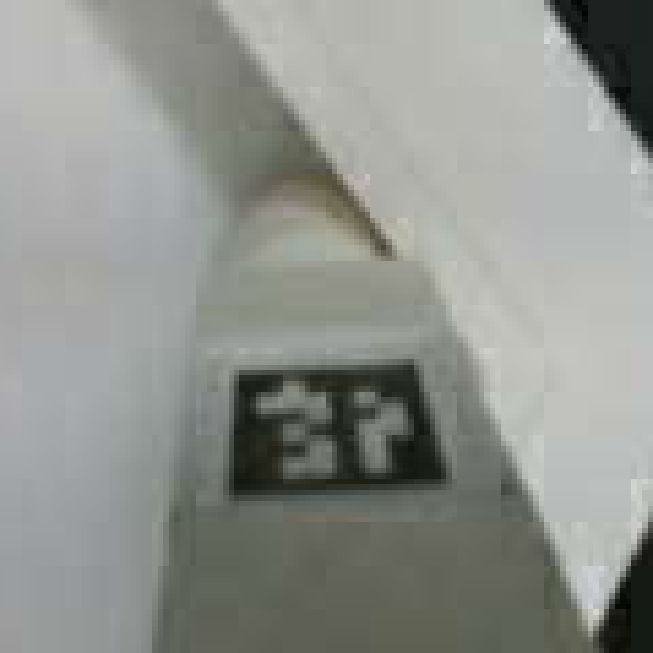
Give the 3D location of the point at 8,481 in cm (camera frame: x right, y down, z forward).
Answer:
(-5.7, 1.6, 15.2)

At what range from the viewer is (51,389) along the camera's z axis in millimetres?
150

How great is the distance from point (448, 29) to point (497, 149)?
0.012m

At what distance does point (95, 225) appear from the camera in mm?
147

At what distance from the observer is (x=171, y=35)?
0.143m

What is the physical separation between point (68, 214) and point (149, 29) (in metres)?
0.023

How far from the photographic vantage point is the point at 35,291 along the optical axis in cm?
14.8

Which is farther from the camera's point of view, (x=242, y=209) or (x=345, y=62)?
(x=242, y=209)

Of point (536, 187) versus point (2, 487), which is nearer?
point (536, 187)

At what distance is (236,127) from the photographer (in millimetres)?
146

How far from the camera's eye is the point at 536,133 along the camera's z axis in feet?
0.405

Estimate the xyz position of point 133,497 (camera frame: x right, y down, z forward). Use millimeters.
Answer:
(-35, 17, 154)

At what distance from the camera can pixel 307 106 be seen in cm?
12.1

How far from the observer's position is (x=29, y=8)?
141 millimetres

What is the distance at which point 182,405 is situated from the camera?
0.152m

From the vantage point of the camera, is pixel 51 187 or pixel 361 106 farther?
pixel 51 187

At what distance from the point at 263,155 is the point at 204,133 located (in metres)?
0.010

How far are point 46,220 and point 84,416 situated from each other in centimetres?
2.0

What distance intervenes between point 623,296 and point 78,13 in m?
0.089

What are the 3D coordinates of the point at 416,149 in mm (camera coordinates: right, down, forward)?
(13, -14, 123)
